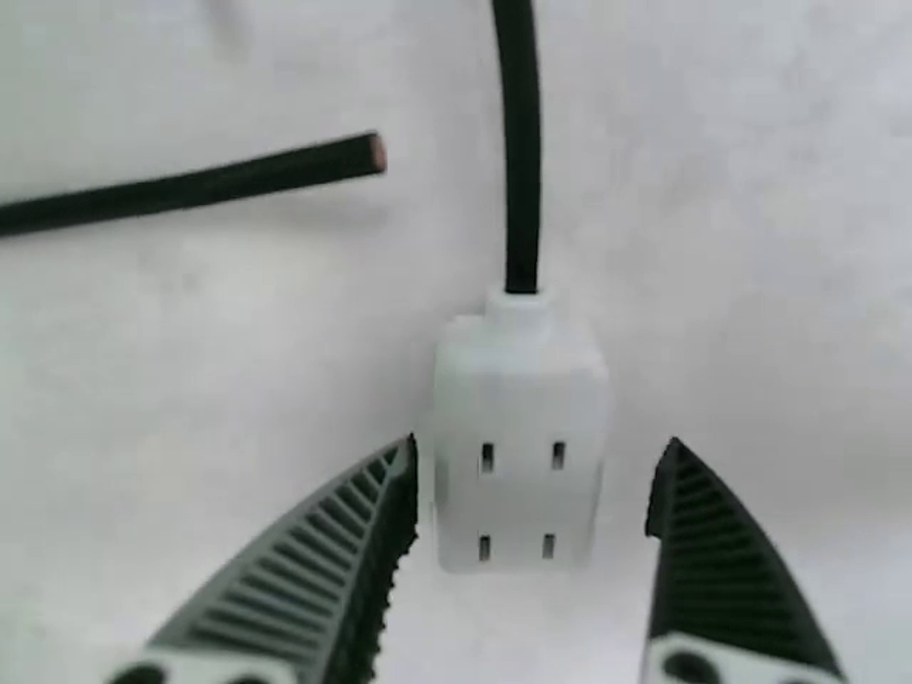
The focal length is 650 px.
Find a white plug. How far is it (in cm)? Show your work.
Position in the image: (520, 374)
Edge pixels: (430, 424), (604, 444)
Apparent size = √((604 - 430)² + (444 - 424)²) = 175 px
Physical size ≈ 3.0 cm
Depth = focal length · physical size / apparent size = 650 · 3.0 / 175 = 11.1 cm
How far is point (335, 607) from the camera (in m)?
0.089
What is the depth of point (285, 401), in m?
0.122
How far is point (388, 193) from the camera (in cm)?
10.0
